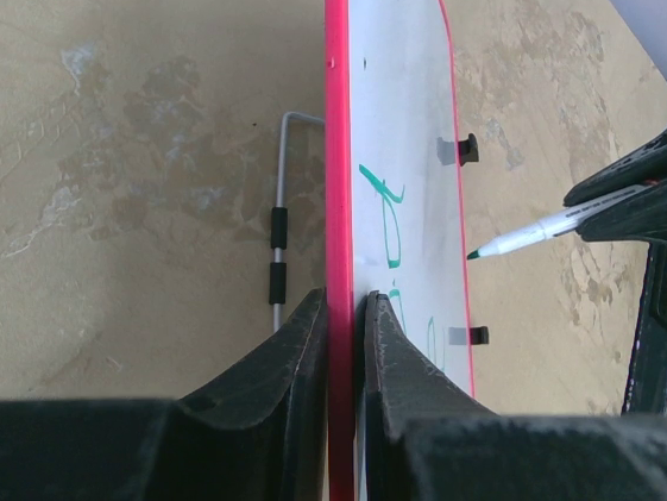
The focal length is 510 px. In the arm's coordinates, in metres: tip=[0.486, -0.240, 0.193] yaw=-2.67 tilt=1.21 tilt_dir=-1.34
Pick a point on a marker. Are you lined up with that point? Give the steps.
Marker: at (552, 226)
Where the gripper would land if it went straight down: (193, 336)
Error right in the picture ≈ 0.102 m
Error up in the picture ≈ 0.041 m
Picture right, in the arm's axes = (cos(yaw), sin(yaw)) = (cos(-2.67), sin(-2.67)) = (-0.891, -0.454)
Picture up, in the arm's axes = (-sin(yaw), cos(yaw)) = (0.454, -0.891)
Move = error right · picture right + error up · picture up = 0.102 · (-0.891, -0.454) + 0.041 · (0.454, -0.891) = (-0.072, -0.083) m
Goal = tip + move = (0.486, -0.240) + (-0.072, -0.083) = (0.414, -0.323) m
Distance to move = √((-0.072)² + (-0.083)²) = 0.110 m
Lined up (within 0.02 m)? 0.110 ≥ 0.02, so no
